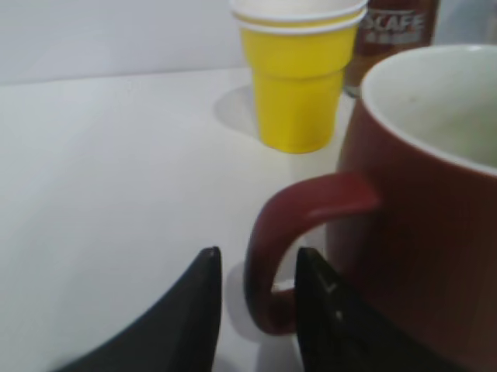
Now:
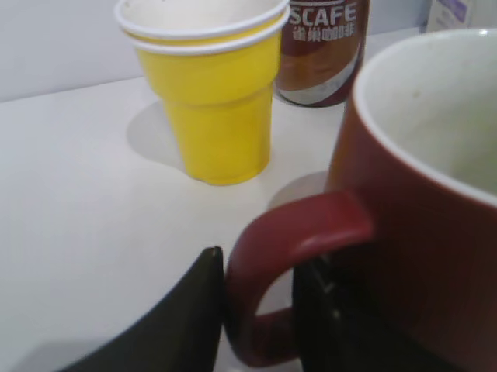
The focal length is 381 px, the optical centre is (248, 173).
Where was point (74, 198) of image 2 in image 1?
[170, 149]
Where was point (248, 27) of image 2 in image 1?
[332, 17]
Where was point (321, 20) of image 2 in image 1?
[391, 26]
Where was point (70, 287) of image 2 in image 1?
[164, 207]
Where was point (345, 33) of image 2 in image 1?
[412, 39]
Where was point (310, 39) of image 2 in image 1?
[380, 41]
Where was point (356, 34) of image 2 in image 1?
[421, 40]
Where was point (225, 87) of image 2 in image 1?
[306, 64]
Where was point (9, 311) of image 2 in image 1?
[119, 216]
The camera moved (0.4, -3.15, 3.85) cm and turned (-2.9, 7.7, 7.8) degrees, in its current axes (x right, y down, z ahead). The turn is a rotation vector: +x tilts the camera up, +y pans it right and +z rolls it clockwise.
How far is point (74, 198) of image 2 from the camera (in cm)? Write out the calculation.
Match in image 1: (170, 149)
Lens distortion: small
Corrected for the turn = (170, 149) rotated by (2.9, -7.7, -7.8) degrees = (110, 143)
Parallax in y = 143 − 198 = -55 px
Pixels from centre = 143 − 173 = -30 px
Depth = (focal length × move down − pixels from centre × move ahead) / parallax = (381 × (-3.15) − (-30) × 3.85) / (-55) = (-1200.15 − (-115.5)) / (-55) = -1084.65 / (-55) = 19.7 cm
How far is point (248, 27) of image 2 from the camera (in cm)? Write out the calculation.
Match in image 1: (332, 17)
Lens distortion: small
Corrected for the turn = (332, 17) rotated by (2.9, -7.7, -7.8) degrees = (258, -10)
Parallax in y = -10 − 27 = -37 px
Pixels from centre = -10 − 173 = -183 px
Depth = (focal length × move down − pixels from centre × move ahead) / parallax = (381 × (-3.15) − (-183) × 3.85) / (-37) = (-1200.15 − (-704.55)) / (-37) = -495.6 / (-37) = 13.4 cm
